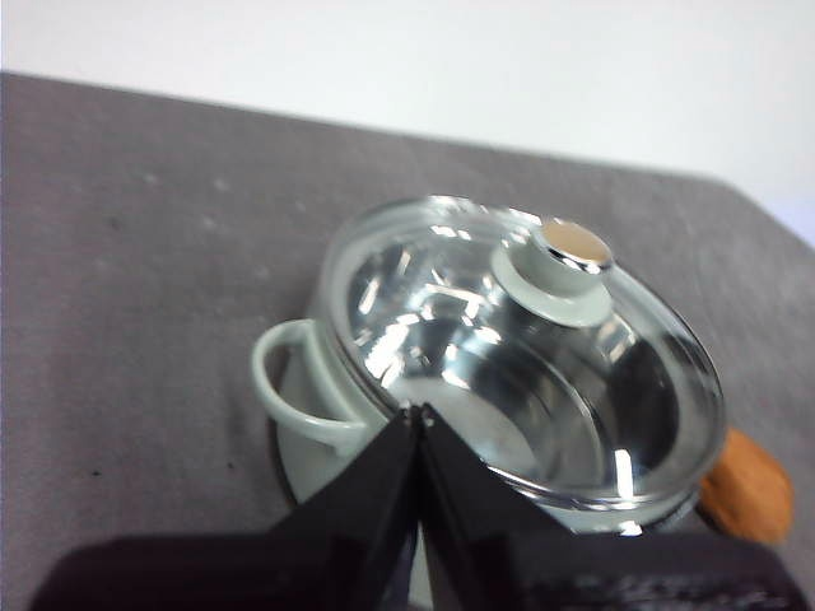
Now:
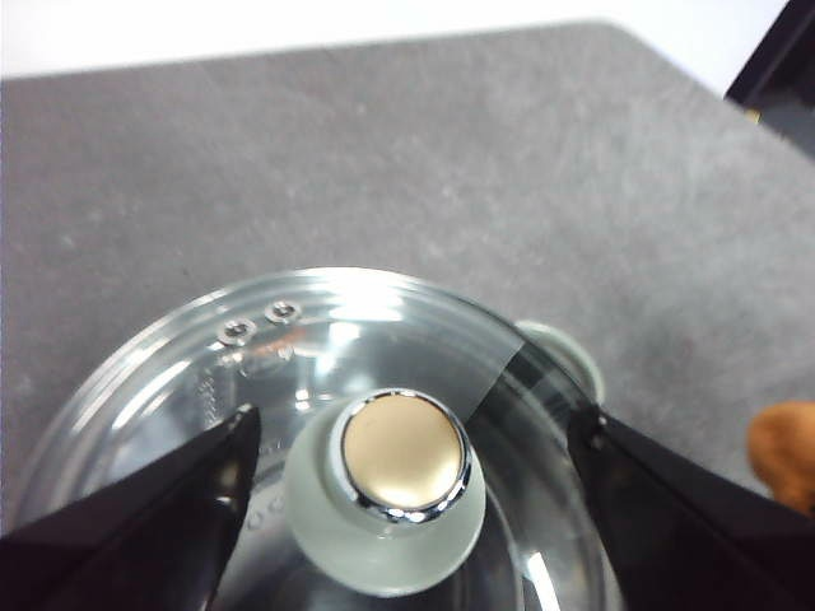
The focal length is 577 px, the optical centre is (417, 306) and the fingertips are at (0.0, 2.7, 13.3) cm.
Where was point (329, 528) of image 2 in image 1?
[525, 287]
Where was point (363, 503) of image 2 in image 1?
[556, 254]
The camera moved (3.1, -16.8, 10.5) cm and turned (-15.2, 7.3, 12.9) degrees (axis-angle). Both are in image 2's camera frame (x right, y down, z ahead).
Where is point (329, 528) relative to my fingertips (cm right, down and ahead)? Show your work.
Same point in image 1: (525, 287)
Lens distortion: small
Corrected for the turn = (525, 287) rotated by (15.2, -7.3, -12.9) degrees = (429, 115)
Shift in y = 115 − 528 = -413 px
Pixels from centre = 115 − 306 = -191 px
Depth = (focal length × move down − pixels from centre × move ahead) / shift = (577 × (-16.8) − (-191) × 10.5) / (-413) = (-9693.6 − (-2005.5)) / (-413) = -7688.1 / (-413) = 18.6 cm
Right of the camera = (x − centre x) × depth / focal length = (329 − 417) × 18.6 / 577 = -2.8 cm
Down from the camera = (y − centre y) × depth / focal length = (528 − 306) × 18.6 / 577 = 7.2 cm
From the fingertips = (right, down, depth) − fingertips = (-2.8, 7.2, 18.6) − (0.0, 2.7, 13.3) = (-2.8, 4.5, 5.3) cm
If I closed now, would that point be between the fingertips? no
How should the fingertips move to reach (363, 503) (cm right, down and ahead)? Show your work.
Same point in image 1: (556, 254)
Lens distortion: small
Corrected for the turn = (556, 254) rotated by (15.2, -7.3, -12.9) degrees = (454, 72)
Shift in y = 72 − 503 = -431 px
Pixels from centre = 72 − 306 = -234 px
Depth = (focal length × move down − pixels from centre × move ahead) / shift = (577 × (-16.8) − (-234) × 10.5) / (-431) = (-9693.6 − (-2457)) / (-431) = -7236.6 / (-431) = 16.8 cm
Right of the camera = (x − centre x) × depth / focal length = (363 − 417) × 16.8 / 577 = -1.6 cm
Down from the camera = (y − centre y) × depth / focal length = (503 − 306) × 16.8 / 577 = 5.7 cm
From the fingertips = (right, down, depth) − fingertips = (-1.6, 5.7, 16.8) − (0.0, 2.7, 13.3) = (-1.6, 3.0, 3.5) cm
If I closed now, would that point be between the fingertips? no
